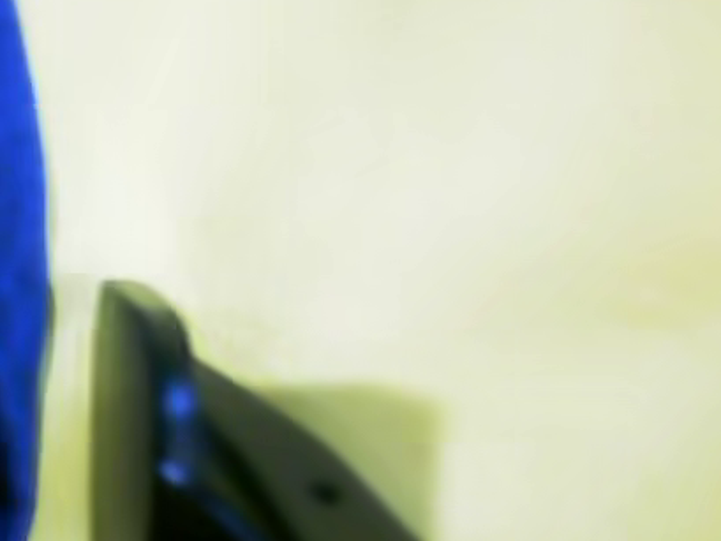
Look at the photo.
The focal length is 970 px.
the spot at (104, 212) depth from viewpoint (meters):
0.113
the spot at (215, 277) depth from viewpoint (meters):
0.117
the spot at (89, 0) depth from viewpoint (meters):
0.113
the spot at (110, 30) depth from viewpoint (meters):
0.114
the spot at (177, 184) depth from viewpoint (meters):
0.116
